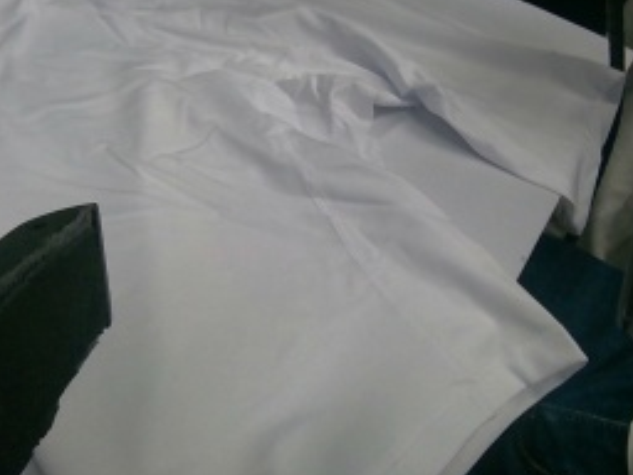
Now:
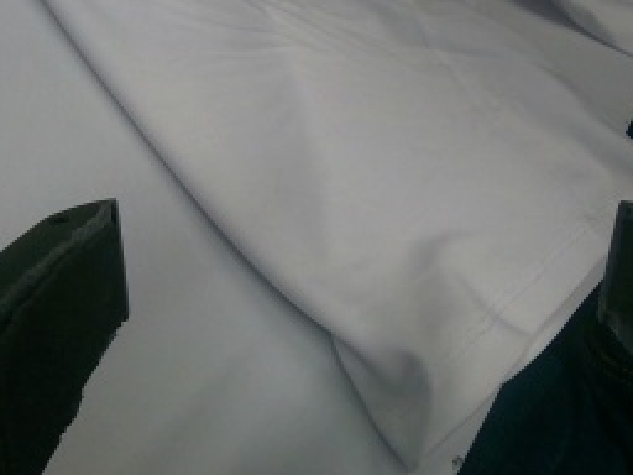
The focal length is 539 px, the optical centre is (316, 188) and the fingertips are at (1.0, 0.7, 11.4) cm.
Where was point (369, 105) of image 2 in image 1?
[231, 267]
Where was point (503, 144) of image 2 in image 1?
[379, 300]
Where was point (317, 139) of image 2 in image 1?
[163, 314]
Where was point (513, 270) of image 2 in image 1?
[373, 452]
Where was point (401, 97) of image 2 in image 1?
[269, 255]
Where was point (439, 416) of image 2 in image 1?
out of view
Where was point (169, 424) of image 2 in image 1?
out of view
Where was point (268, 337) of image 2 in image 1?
out of view
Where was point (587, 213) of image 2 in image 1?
[465, 376]
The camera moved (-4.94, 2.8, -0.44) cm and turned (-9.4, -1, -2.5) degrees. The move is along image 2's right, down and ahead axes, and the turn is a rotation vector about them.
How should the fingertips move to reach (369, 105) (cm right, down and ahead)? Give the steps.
In image 1: (231, 267)
Lens distortion: small
With the camera's turn undone = (231, 267) rotated by (9.4, 1, 2.5) degrees = (240, 174)
Shift in x = 240 - 369 = -129 px
Pixels from centre = 240 - 316 = -76 px
Depth = (focal length × move right - pixels from centre × move ahead) / shift = (539 × (-4.94) - (-76) × (-0.44)) / (-129) = (-2662.66 - 33.44) / (-129) = -2696.1 / (-129) = 20.9 cm
Right of the camera = (x - centre x) × depth / focal length = (369 - 316) × 20.9 / 539 = 2.1 cm
Down from the camera = (y - centre y) × depth / focal length = (105 - 188) × 20.9 / 539 = -3.2 cm
From the fingertips = (right, down, depth) - fingertips = (2.1, -3.2, 20.9) - (1.0, 0.7, 11.4) = (1.1, -3.9, 9.5) cm
Between the fingers? no
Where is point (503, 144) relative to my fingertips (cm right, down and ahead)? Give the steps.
In image 1: (379, 300)
Lens distortion: small
With the camera's turn undone = (379, 300) rotated by (9.4, 1, 2.5) degrees = (384, 213)
Shift in x = 384 - 503 = -119 px
Pixels from centre = 384 - 316 = 68 px
Depth = (focal length × move right - pixels from centre × move ahead) / shift = (539 × (-4.94) - 68 × (-0.44)) / (-119) = (-2662.66 - (-29.92)) / (-119) = -2632.74 / (-119) = 22.1 cm
Right of the camera = (x - centre x) × depth / focal length = (503 - 316) × 22.1 / 539 = 7.7 cm
Down from the camera = (y - centre y) × depth / focal length = (144 - 188) × 22.1 / 539 = -1.8 cm
From the fingertips = (right, down, depth) - fingertips = (7.7, -1.8, 22.1) - (1.0, 0.7, 11.4) = (6.7, -2.5, 10.7) cm
Between the fingers? no
